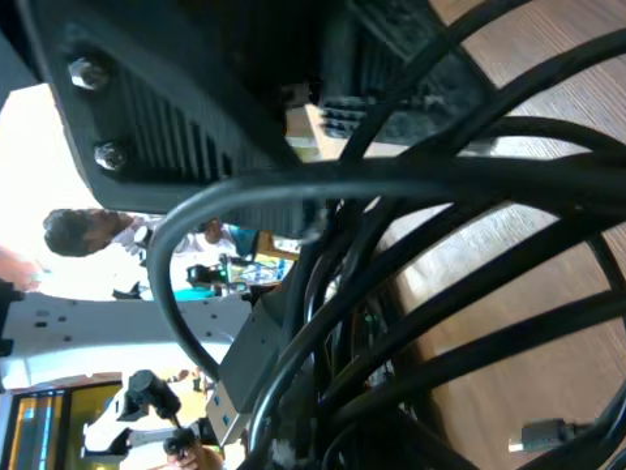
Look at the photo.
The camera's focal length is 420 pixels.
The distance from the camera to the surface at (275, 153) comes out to 3.2 inches.
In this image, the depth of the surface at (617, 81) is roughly 8.7 inches.
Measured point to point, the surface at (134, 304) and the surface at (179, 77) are 14.1 inches apart.
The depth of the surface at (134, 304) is 15.7 inches.
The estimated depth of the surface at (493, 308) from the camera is 12.7 inches.
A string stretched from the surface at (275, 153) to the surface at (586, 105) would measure 9.5 inches.
